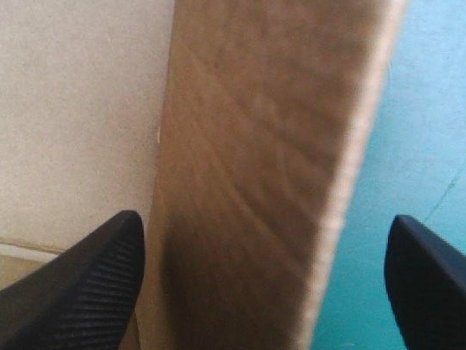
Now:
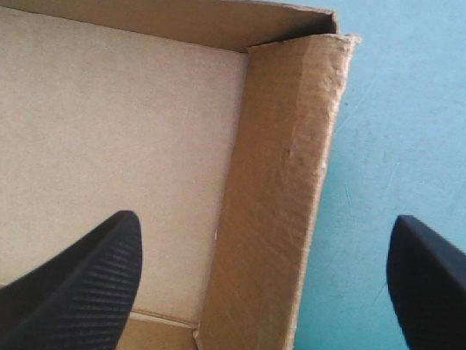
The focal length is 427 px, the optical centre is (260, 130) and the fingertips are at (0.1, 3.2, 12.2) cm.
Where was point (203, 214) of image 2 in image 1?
[132, 94]
